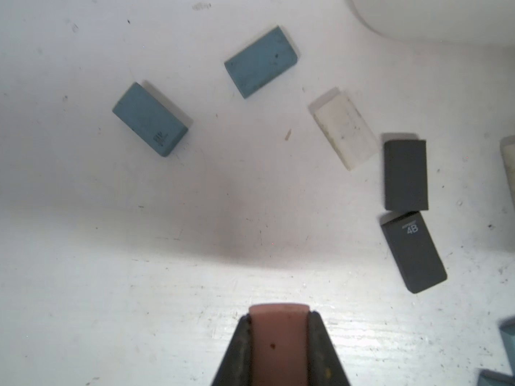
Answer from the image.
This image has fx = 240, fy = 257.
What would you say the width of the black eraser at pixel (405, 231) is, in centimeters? Approximately 2.6 cm.
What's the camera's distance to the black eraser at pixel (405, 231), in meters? Approximately 0.157 m.
